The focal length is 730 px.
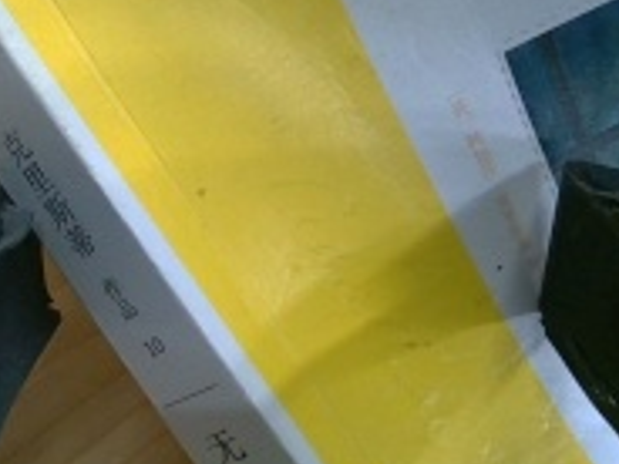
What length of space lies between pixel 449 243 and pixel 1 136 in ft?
0.20

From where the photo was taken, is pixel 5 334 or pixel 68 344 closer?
pixel 5 334

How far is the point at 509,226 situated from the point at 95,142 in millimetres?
60

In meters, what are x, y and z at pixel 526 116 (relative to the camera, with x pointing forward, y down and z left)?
(0.106, -0.016, -0.030)

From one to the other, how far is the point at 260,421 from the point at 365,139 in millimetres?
39

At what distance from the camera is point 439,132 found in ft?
0.33

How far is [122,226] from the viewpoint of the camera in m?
0.07

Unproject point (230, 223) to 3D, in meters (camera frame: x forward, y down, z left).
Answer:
(0.087, -0.001, 0.010)

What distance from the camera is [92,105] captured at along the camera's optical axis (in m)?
0.08

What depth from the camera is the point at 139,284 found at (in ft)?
0.25

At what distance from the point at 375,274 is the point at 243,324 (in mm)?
20

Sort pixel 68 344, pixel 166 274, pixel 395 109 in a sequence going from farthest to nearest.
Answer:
1. pixel 68 344
2. pixel 395 109
3. pixel 166 274

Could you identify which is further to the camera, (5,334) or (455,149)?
(455,149)

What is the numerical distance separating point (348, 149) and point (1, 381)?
51 mm

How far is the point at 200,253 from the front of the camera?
0.08 metres

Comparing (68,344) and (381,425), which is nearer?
(381,425)

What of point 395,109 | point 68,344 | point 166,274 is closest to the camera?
point 166,274

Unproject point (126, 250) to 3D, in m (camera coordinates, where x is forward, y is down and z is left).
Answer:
(0.076, 0.002, 0.019)

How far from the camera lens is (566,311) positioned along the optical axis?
3.92 inches

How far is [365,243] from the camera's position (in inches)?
3.79

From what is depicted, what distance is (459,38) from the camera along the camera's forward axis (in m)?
0.10

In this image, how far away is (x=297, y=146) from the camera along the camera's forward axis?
0.304 feet
